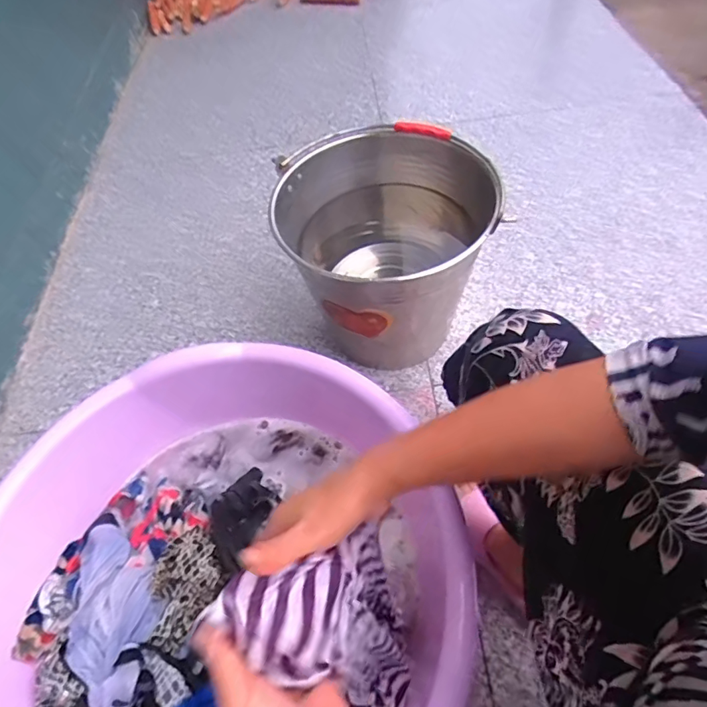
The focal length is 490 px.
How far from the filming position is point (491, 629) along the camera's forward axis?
0.634 metres

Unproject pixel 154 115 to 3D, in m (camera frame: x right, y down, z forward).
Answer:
(-0.568, -0.682, 1.391)

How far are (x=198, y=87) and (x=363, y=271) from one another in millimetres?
1042

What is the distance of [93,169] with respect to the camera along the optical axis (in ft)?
4.132

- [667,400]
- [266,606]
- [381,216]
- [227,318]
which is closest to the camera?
[667,400]

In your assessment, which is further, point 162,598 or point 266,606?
point 162,598

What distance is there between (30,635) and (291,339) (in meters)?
0.567

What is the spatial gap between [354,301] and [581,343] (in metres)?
0.344

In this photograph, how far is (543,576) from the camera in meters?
0.409

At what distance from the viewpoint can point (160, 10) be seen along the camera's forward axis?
1675 mm

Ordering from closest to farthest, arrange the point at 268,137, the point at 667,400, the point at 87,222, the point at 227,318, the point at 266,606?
1. the point at 667,400
2. the point at 266,606
3. the point at 227,318
4. the point at 87,222
5. the point at 268,137

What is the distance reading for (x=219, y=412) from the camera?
73.4 cm

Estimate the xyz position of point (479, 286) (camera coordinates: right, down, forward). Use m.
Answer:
(0.247, -0.130, 0.950)

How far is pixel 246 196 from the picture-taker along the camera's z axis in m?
1.157

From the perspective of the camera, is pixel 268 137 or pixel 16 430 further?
pixel 268 137

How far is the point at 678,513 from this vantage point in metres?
0.349

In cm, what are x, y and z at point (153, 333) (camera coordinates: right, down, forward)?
(-39.5, -4.0, 95.9)

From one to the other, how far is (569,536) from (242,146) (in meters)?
1.211

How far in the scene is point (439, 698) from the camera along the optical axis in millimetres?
433

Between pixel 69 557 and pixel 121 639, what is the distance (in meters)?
0.154

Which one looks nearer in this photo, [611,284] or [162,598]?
[162,598]

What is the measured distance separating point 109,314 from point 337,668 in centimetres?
86.9

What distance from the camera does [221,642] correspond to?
323 mm
